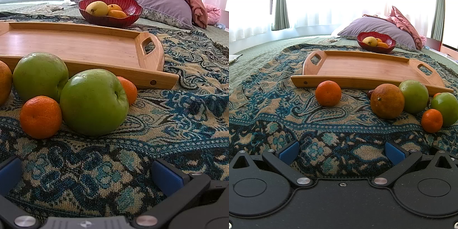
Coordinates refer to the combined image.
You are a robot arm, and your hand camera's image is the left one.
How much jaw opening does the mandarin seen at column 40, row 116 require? 4 cm
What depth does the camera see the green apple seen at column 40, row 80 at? 19 cm
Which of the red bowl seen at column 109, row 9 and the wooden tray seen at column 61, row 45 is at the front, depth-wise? The wooden tray
